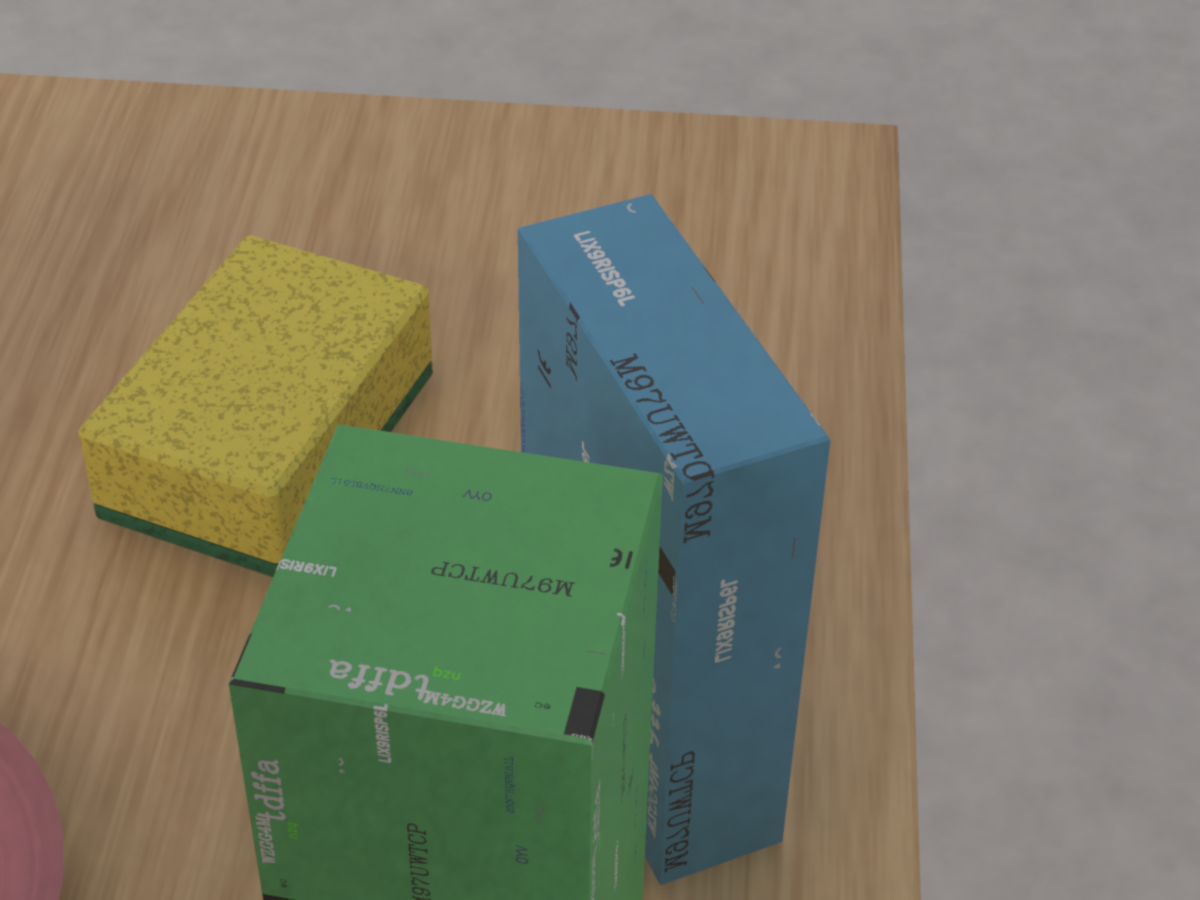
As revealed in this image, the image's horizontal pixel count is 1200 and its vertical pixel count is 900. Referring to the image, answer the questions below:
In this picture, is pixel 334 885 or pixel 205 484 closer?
pixel 334 885

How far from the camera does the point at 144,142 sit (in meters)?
0.843

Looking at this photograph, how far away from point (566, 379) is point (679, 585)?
6.8 cm

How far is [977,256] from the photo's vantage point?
202.9cm

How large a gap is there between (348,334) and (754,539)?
0.228 metres

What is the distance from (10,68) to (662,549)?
185.3 centimetres

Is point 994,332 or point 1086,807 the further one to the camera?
point 994,332

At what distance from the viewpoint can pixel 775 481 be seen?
507 millimetres

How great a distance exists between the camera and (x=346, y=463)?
455 mm

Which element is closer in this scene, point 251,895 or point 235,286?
point 251,895

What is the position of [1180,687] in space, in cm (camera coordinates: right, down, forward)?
(43.7, 17.9, 166.3)

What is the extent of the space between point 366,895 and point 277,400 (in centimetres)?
25.9

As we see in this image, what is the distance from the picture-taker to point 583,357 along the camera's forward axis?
0.537 m

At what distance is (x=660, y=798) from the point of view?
0.579 meters

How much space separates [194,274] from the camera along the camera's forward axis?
2.581 feet

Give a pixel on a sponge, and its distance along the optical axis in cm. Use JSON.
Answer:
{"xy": [254, 399], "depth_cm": 68.3}

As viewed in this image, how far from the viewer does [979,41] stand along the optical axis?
2.282 m

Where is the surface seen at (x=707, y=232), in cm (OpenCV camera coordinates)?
(3.9, -8.0, 80.8)
